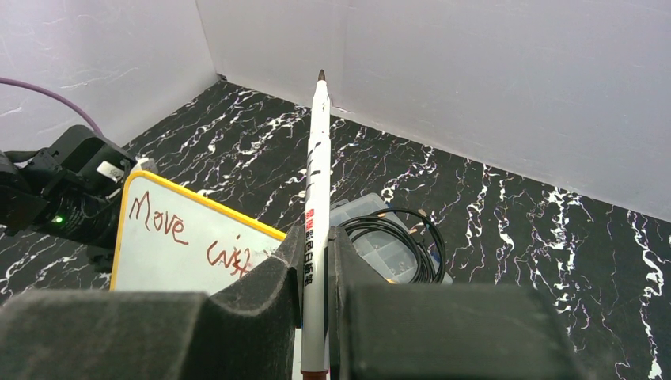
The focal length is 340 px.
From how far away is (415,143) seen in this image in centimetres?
75.1

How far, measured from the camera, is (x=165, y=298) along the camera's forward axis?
3.3cm

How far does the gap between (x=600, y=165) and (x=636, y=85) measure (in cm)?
14.8

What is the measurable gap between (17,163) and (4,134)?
347 millimetres

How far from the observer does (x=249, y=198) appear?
0.640 metres

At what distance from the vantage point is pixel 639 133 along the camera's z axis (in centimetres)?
55.0

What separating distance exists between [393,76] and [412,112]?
3.34 inches

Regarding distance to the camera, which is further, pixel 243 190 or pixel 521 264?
pixel 243 190

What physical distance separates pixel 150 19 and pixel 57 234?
576 mm

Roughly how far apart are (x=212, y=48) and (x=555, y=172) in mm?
868

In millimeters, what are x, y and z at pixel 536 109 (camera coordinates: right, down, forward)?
(357, -150, 606)

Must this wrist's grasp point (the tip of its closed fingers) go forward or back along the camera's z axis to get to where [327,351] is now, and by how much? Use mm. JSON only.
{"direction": "back", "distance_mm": 94}

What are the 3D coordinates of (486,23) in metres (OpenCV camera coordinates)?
(0.249, -0.283, 0.566)

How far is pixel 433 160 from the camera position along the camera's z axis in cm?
71.3

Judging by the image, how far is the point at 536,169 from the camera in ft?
2.195

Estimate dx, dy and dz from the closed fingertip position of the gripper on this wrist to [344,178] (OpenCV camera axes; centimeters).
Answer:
(2.4, -4.7, 52.7)

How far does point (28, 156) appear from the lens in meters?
0.355

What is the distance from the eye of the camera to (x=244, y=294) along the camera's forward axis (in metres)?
0.076

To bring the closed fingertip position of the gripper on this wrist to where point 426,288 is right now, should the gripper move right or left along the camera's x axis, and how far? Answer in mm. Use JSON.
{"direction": "right", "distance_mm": 17}

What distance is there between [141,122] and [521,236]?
2.762 feet

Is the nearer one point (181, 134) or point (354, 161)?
point (354, 161)

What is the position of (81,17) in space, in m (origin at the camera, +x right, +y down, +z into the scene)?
(-0.472, -0.328, 0.629)

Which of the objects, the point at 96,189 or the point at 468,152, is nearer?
the point at 96,189

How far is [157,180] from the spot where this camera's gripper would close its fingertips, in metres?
0.251

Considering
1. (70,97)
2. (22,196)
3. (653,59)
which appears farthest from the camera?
(70,97)

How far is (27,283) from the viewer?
0.520 m

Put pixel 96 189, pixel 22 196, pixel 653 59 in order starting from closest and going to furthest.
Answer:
pixel 22 196, pixel 96 189, pixel 653 59
